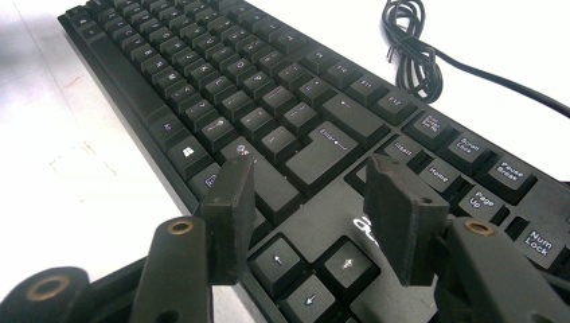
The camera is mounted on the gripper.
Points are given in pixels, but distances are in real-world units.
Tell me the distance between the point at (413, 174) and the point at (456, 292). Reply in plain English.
Going straight from the point at (413, 174) to the point at (456, 292) covers 0.031m.
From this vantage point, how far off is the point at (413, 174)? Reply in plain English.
The point at (413, 174) is at a depth of 0.081m.
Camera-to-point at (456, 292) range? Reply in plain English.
Looking through the camera, the point at (456, 292) is about 0.063m away.
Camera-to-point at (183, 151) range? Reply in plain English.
The camera depth at the point at (183, 151) is 0.150m.
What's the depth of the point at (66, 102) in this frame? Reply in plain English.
Along the camera's viewing axis, the point at (66, 102) is 0.211m out.
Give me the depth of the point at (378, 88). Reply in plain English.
Relative to the camera, the point at (378, 88) sits at a depth of 0.160m.
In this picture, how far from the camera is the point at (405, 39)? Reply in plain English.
The estimated depth of the point at (405, 39) from the camera is 0.201m.
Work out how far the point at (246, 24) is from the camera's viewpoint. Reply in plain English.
The distance between the lens and the point at (246, 24) is 0.214m.
